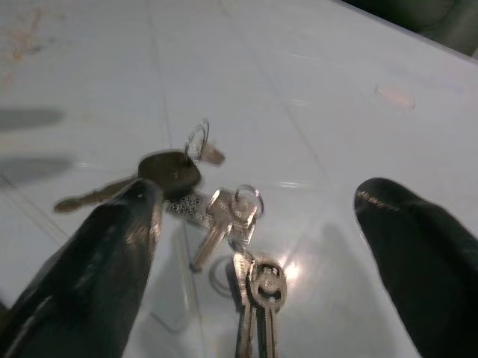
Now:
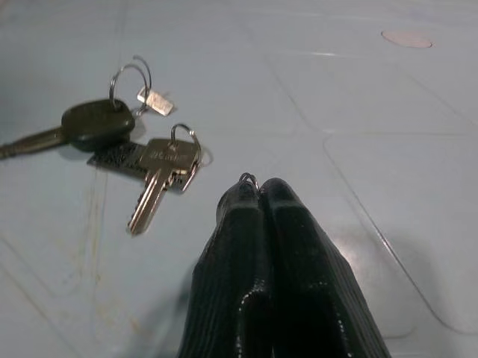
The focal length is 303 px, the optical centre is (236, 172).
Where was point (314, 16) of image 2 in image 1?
[318, 65]
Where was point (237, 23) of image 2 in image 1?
[254, 69]
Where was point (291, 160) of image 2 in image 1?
[318, 224]
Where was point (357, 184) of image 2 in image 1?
[370, 249]
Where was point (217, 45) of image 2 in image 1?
[241, 95]
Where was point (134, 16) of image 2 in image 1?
[161, 55]
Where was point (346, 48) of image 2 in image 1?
[349, 104]
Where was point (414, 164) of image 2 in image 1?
hidden
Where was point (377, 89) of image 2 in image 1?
[377, 151]
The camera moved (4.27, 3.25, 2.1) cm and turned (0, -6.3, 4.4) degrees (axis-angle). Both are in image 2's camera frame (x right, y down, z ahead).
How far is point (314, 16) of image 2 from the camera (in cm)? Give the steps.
In image 1: (318, 65)
Lens distortion: small
Without the rotation = (318, 65) rotated by (0, 6.3, -4.4) degrees = (346, 54)
Shift in y = 54 − 16 = 38 px
Pixels from centre = 54 − 172 = -118 px
Depth = (focal length × move down − pixels from centre × move ahead) ÷ shift = (303 × 3.25 − (-118) × 2.1) ÷ 38 = (984.75 − (-247.8)) ÷ 38 = 1232.55 ÷ 38 = 32.4 cm
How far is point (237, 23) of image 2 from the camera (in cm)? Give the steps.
In image 1: (254, 69)
Lens distortion: small
Without the rotation = (254, 69) rotated by (0, 6.3, -4.4) degrees = (280, 65)
Shift in x = 280 − 237 = 43 px
Pixels from centre = 280 − 236 = 44 px
Depth = (focal length × move right − pixels from centre × move ahead) ÷ shift = (303 × 4.27 − 44 × 2.1) ÷ 43 = (1293.81 − 92.4) ÷ 43 = 1201.41 ÷ 43 = 27.9 cm
